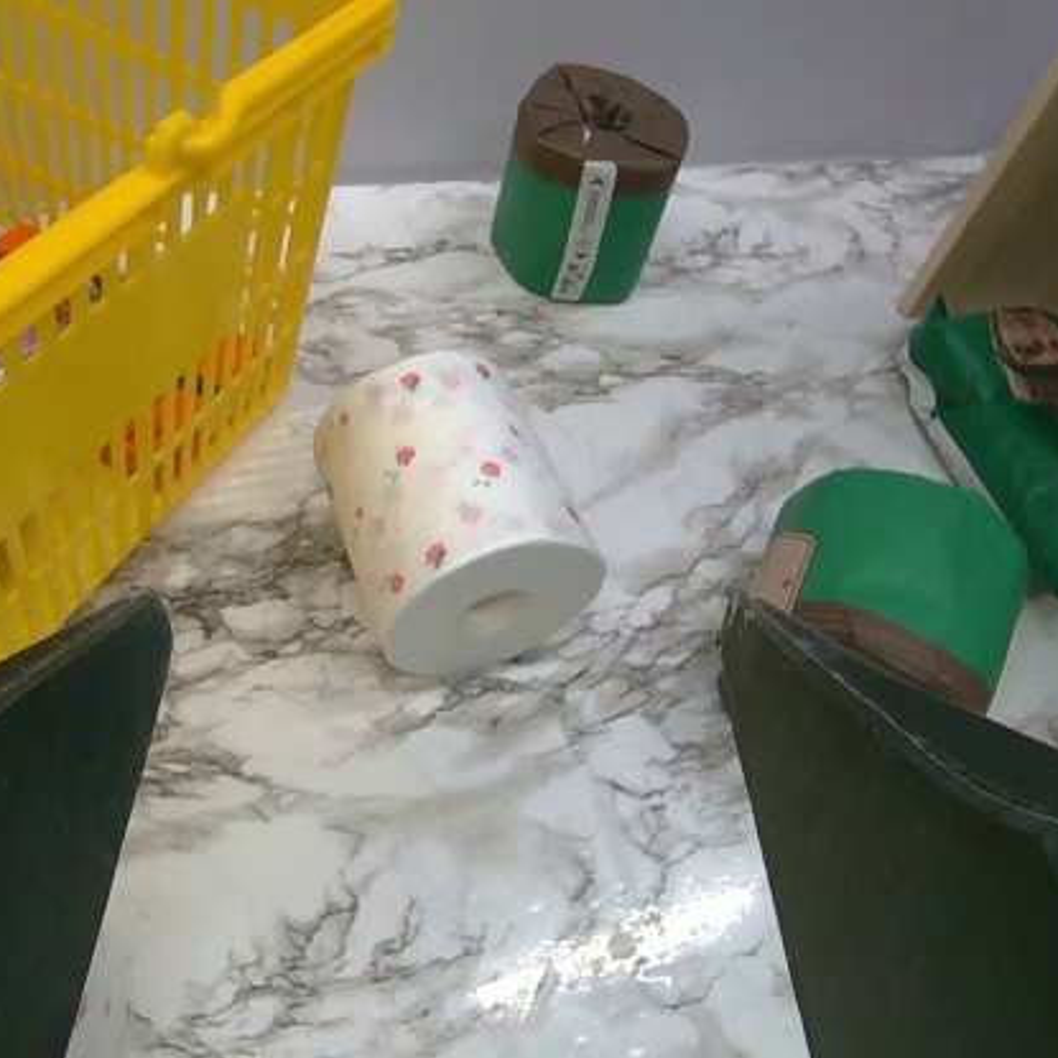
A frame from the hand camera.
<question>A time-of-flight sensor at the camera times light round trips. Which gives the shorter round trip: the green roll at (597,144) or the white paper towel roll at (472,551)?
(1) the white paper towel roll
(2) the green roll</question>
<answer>(1) the white paper towel roll</answer>
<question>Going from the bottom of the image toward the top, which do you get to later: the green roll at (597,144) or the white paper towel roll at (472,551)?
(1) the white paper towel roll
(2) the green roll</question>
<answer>(2) the green roll</answer>
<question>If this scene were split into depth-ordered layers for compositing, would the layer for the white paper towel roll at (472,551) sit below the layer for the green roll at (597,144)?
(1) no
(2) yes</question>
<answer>(1) no</answer>
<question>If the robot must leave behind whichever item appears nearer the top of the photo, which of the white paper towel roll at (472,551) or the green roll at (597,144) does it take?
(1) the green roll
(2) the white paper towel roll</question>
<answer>(2) the white paper towel roll</answer>
